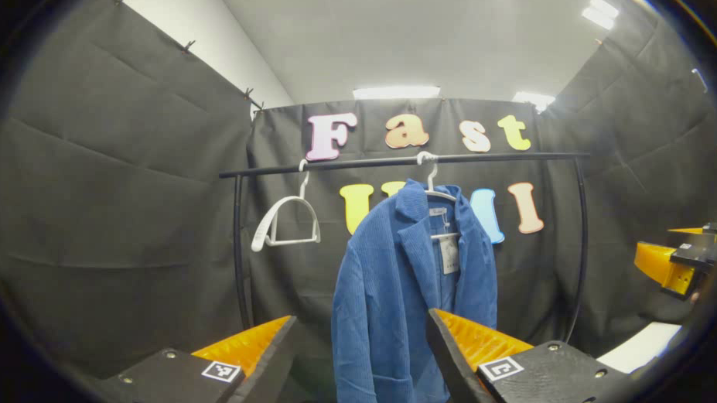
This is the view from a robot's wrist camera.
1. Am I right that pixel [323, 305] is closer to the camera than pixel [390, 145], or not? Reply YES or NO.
YES.
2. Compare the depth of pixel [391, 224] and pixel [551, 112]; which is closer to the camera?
Pixel [391, 224].
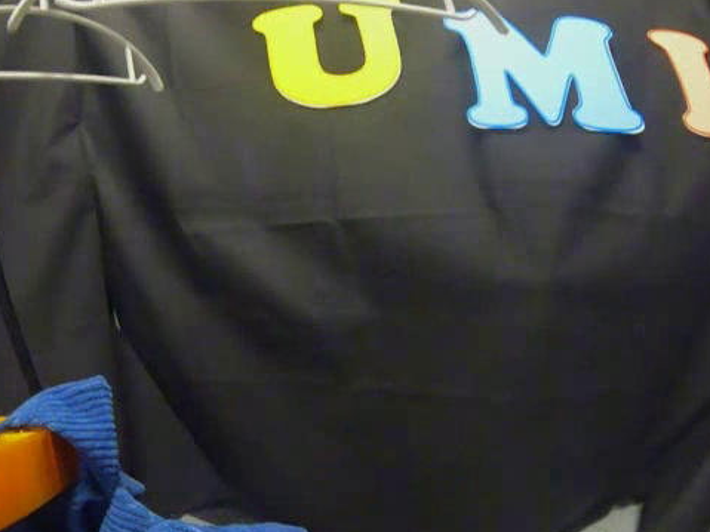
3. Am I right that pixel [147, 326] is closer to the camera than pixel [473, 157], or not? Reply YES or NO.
NO.
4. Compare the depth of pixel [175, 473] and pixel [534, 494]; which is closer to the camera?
Pixel [534, 494].
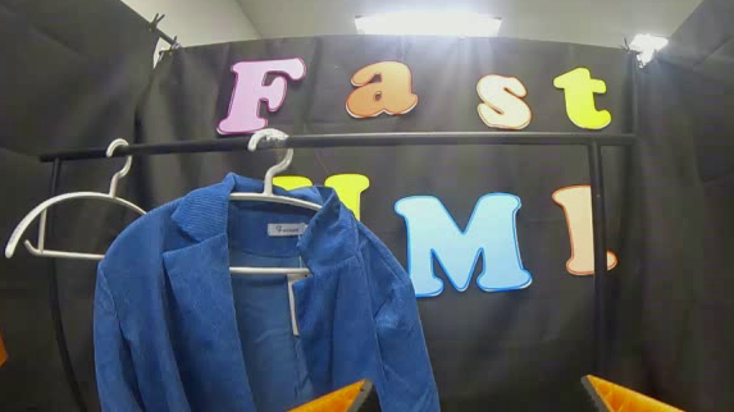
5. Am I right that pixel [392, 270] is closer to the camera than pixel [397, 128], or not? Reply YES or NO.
YES.
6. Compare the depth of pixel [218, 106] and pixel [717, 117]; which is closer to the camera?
Pixel [717, 117].
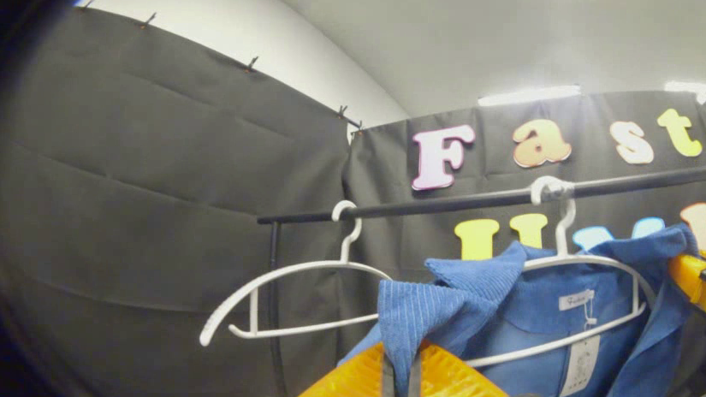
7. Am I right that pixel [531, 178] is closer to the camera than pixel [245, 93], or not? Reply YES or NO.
YES.
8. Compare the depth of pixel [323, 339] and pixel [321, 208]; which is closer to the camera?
Pixel [323, 339].
